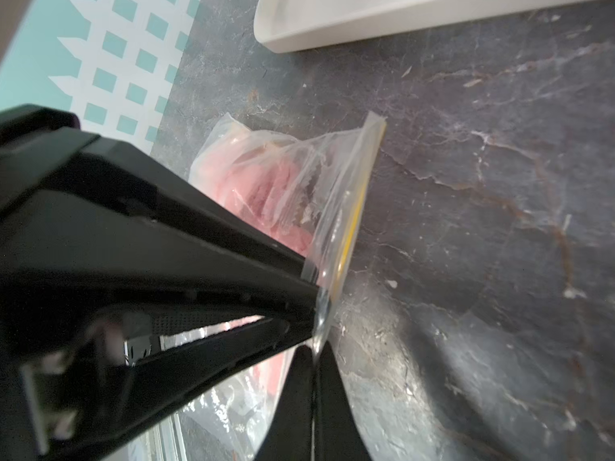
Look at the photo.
> how to center the jaws on the ziploc bag near (x=266, y=194)? left or right, up or down, how much
Round it. Say it as you would aloud.
Left: three centimetres; up: two centimetres.
> What's the remaining forward stroke to the ziploc bag near (x=266, y=194)? Round it. Say it as you would aloud.
Ten centimetres.
> How far does the hand need to go straight ahead to be even with the white tray near (x=312, y=11)? Round it. Say it as you would aloud.
Eighteen centimetres.
> I need to point straight at the white tray near (x=312, y=11). How much left/right, how much up/down? Round it. Say it as you would aloud.
Right: zero centimetres; up: twelve centimetres.
